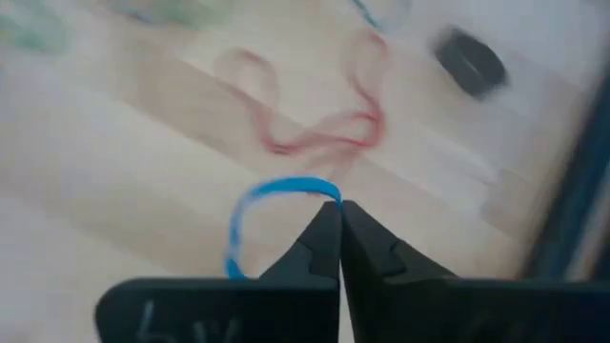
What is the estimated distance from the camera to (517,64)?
10.34 inches

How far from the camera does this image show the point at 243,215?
228 millimetres

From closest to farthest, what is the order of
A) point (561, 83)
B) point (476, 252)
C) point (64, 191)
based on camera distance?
point (64, 191)
point (476, 252)
point (561, 83)

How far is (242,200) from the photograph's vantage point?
0.23 meters

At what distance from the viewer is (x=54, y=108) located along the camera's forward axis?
22.2 cm

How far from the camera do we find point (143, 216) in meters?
0.22

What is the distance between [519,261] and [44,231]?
35.8 cm

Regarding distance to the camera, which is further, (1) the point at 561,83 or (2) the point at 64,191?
(1) the point at 561,83

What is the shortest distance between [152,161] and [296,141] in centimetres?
10.7

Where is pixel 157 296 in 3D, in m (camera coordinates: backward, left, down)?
(-0.034, 0.016, 0.014)

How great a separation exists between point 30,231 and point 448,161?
1.024 ft

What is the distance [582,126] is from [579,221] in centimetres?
8.3

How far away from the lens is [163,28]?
0.23m

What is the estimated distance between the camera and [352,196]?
0.24 metres

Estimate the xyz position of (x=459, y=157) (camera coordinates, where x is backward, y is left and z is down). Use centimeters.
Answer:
(-25.0, -12.5, -1.1)

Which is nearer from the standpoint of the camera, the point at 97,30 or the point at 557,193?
the point at 97,30

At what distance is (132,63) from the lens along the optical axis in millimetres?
230

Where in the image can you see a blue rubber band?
(297, 184)
